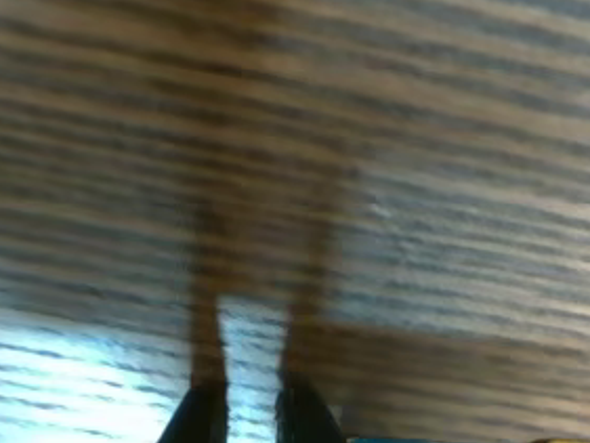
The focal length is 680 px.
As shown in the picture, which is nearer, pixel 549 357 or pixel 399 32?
pixel 399 32

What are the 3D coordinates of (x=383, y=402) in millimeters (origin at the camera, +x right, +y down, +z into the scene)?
(12, 25, 99)

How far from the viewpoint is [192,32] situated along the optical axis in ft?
0.23

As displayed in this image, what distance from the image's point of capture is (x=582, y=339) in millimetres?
96

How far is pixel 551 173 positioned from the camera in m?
0.08

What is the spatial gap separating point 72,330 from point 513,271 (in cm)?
5.7

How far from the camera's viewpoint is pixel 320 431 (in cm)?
8.0

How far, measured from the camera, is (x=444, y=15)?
0.236 ft

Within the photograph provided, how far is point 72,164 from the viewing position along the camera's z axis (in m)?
0.08

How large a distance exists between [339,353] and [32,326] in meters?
0.04

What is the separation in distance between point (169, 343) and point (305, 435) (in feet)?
0.07

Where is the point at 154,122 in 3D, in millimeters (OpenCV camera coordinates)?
(-16, -11, 75)

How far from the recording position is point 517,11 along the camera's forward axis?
7.3cm

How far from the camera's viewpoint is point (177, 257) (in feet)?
0.28

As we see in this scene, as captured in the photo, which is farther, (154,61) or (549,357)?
(549,357)

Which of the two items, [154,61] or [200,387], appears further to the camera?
[200,387]

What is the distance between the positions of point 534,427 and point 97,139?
0.07 metres

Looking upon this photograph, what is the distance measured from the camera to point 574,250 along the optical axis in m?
0.09

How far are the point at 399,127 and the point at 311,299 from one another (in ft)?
0.08

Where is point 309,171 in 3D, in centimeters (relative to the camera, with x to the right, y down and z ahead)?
(0.2, -0.6, 8.0)
